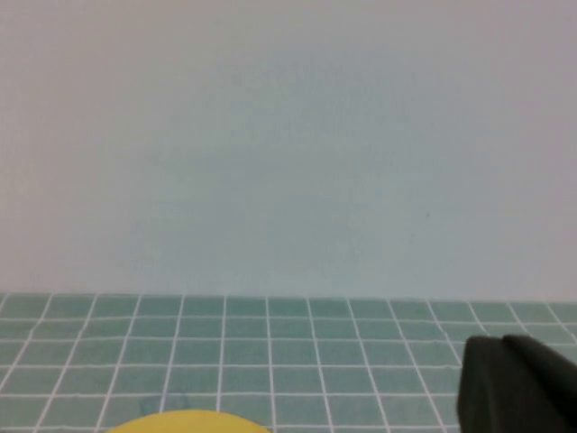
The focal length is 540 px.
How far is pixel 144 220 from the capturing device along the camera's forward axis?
1.951ft

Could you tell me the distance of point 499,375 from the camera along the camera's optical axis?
93 millimetres

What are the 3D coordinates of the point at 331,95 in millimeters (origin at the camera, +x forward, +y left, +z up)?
(543, -49, 129)

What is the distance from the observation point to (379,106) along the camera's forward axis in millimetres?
551

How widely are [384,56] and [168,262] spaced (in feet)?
1.053

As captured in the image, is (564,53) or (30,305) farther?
(30,305)

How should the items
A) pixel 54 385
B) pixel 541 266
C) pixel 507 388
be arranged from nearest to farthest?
pixel 507 388 < pixel 54 385 < pixel 541 266

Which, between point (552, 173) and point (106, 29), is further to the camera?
point (552, 173)

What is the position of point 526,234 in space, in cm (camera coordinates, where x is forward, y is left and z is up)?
(63.2, -28.2, -1.1)

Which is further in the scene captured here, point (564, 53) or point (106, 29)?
point (564, 53)

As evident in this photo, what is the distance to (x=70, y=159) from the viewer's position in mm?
557

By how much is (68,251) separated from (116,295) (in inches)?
2.92

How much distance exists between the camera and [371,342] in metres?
0.582

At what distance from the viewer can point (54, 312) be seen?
1.960ft

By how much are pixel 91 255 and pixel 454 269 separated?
1.376 ft

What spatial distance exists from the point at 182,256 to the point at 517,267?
394 mm

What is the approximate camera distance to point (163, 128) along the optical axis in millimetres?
548

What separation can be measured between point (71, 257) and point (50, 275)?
36 millimetres

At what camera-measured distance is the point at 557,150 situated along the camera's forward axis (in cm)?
58.5

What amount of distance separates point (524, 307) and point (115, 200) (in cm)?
49.4

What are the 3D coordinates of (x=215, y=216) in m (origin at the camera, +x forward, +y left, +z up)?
(0.597, 0.073, 0.008)

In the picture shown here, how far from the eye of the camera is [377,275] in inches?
25.46

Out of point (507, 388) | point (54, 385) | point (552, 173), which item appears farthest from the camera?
point (552, 173)
